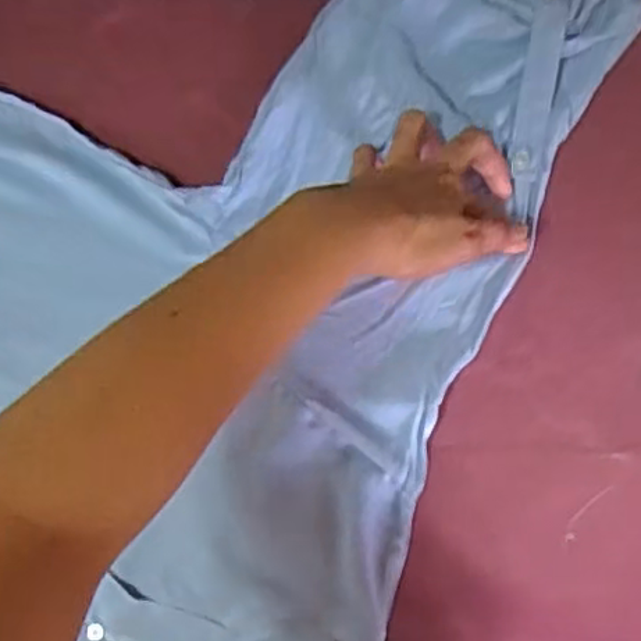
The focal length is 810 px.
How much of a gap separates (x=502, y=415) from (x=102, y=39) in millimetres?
357

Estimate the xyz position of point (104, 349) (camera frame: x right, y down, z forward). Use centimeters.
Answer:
(-8.7, 1.3, 32.6)

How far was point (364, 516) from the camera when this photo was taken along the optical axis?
0.524 m

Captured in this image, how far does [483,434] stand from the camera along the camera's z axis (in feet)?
1.750

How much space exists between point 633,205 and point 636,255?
3.2 centimetres

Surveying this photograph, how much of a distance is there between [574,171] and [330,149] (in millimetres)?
159

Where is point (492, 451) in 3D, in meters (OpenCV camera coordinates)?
(0.113, 0.088, 0.532)

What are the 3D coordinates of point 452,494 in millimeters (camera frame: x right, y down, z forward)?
(87, 116, 529)

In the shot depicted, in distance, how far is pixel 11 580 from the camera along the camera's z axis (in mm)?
252

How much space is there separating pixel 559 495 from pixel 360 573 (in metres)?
0.140

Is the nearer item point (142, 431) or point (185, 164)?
point (142, 431)

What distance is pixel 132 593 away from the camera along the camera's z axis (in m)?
0.524

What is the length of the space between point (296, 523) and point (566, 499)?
0.585 ft

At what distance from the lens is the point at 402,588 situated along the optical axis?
1.711ft

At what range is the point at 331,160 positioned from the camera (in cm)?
55.7

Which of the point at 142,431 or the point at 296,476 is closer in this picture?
the point at 142,431

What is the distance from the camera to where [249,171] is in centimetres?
55.1

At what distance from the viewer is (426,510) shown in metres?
0.528

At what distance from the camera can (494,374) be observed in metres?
0.537

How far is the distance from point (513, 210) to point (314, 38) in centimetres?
16.6
